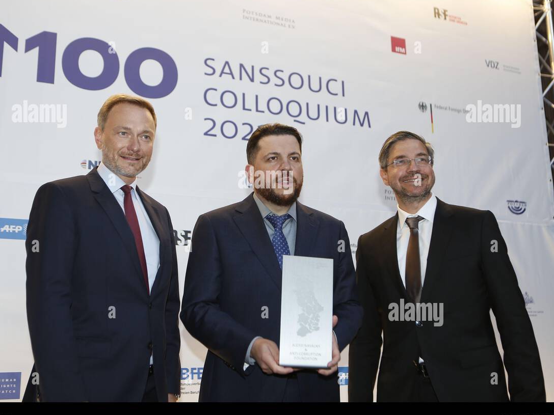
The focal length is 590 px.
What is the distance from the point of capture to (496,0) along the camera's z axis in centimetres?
600

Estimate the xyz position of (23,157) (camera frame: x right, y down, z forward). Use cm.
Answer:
(-169, -33, 387)

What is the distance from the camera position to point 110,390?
233cm

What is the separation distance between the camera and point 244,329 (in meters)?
2.44

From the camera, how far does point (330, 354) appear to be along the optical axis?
2.37m

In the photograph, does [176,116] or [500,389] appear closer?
[500,389]

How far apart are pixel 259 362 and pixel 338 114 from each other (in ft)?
9.93

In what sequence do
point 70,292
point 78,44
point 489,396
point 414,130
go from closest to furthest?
point 70,292 < point 489,396 < point 78,44 < point 414,130

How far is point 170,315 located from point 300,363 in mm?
753

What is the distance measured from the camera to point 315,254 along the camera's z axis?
2685 millimetres

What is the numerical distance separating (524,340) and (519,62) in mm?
3924

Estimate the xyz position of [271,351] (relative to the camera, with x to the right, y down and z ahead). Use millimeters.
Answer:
(-21, 577, 2365)

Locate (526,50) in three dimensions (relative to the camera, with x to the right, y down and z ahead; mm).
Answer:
(2550, -1604, 6046)

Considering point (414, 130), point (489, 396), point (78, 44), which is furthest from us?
point (414, 130)

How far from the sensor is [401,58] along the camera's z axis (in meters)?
5.38

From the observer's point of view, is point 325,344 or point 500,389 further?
point 500,389

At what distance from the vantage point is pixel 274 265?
103 inches

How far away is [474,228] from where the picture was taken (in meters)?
3.07

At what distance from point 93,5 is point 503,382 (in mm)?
3633

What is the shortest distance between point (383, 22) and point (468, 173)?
159 centimetres

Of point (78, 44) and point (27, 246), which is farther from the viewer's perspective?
point (78, 44)

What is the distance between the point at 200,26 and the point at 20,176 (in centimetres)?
180

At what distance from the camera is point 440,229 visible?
311cm
